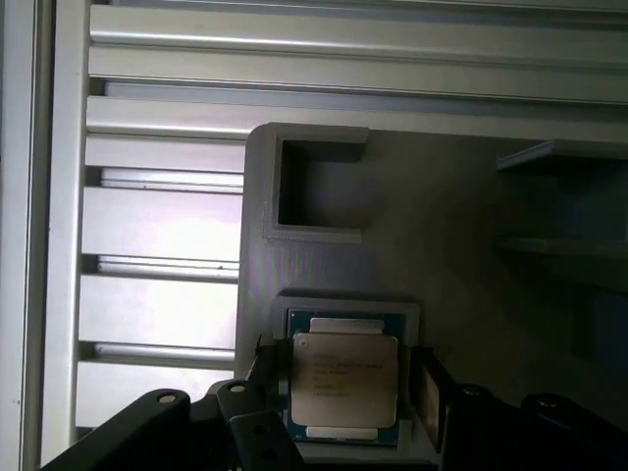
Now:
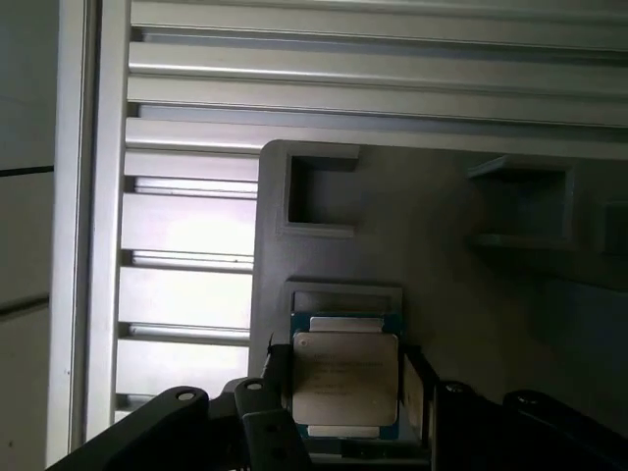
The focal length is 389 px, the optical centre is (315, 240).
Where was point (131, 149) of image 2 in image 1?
[95, 134]
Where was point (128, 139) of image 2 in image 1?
[89, 123]
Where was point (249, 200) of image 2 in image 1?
[236, 196]
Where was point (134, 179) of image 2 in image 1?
[100, 170]
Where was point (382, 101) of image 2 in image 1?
[394, 77]
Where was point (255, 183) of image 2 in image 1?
[242, 176]
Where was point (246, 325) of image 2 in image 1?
[231, 344]
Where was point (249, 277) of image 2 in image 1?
[235, 287]
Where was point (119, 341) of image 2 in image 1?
[79, 364]
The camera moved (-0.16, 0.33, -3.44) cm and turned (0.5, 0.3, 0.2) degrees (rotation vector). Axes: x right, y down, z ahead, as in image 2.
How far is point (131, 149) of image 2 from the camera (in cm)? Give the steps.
Match in image 1: (95, 134)
Lens distortion: small
Without the rotation = (95, 134) rotated by (-0.5, -0.3, -0.2) degrees = (92, 138)
Shift in x = 92 − 131 = -39 px
Pixels from centre = 92 − 315 = -223 px
Depth = (focal length × move right − pixels from centre × move ahead) / shift = (389 × (-0.16) − (-223) × (-3.44)) / (-39) = (-62.24 − 767.12) / (-39) = -829.36 / (-39) = 21.3 cm
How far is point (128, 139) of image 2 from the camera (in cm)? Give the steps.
Match in image 1: (89, 123)
Lens distortion: small
Without the rotation = (89, 123) rotated by (-0.5, -0.3, -0.2) degrees = (86, 127)
Shift in x = 86 − 128 = -42 px
Pixels from centre = 86 − 315 = -229 px
Depth = (focal length × move right − pixels from centre × move ahead) / shift = (389 × (-0.16) − (-229) × (-3.44)) / (-42) = (-62.24 − 787.76) / (-42) = -850 / (-42) = 20.2 cm
